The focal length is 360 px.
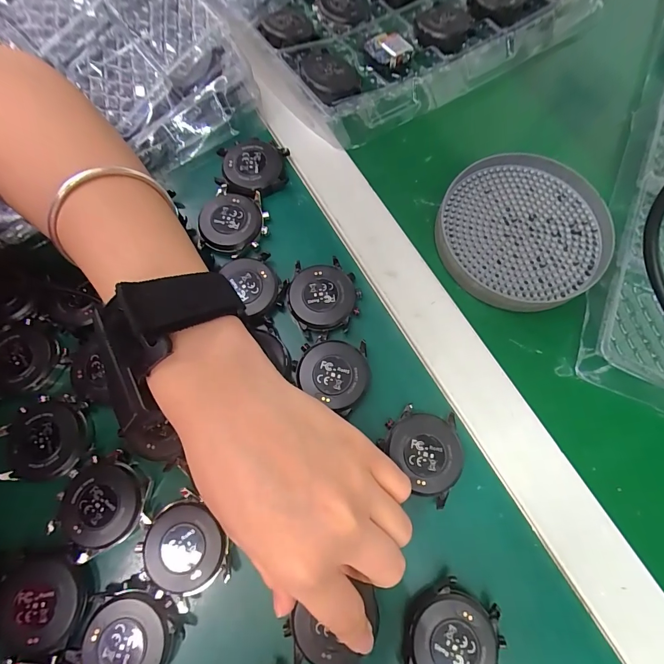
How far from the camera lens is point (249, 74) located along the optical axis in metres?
0.259

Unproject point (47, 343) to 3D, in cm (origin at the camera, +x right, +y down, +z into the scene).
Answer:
(-17.9, 0.7, 22.9)

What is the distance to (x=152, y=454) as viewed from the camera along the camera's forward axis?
0.683 feet

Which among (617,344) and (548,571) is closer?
(548,571)

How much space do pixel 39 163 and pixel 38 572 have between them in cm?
20.8

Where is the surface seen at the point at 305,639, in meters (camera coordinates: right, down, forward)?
(-0.013, 0.154, 0.181)

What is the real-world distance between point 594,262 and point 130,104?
13.57 inches

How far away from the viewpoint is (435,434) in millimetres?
208

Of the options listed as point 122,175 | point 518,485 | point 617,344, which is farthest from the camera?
point 617,344

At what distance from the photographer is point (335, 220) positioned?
0.848 feet

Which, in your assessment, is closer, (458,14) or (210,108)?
(210,108)

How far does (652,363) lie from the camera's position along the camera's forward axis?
233 millimetres

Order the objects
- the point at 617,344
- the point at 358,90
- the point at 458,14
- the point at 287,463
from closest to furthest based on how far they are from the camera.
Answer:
the point at 287,463 < the point at 617,344 < the point at 358,90 < the point at 458,14

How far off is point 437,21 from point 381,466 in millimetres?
347

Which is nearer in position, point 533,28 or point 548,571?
point 548,571

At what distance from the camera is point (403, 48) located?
0.958ft

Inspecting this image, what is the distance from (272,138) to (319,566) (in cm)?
27.8

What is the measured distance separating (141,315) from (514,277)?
22.7cm

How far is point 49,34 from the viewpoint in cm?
26.0

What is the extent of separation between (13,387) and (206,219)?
15.8 centimetres

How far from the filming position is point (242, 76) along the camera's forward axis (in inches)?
10.09

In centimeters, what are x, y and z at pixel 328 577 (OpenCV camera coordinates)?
(-0.1, 9.3, 13.8)

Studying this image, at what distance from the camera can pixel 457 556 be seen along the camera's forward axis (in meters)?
0.202
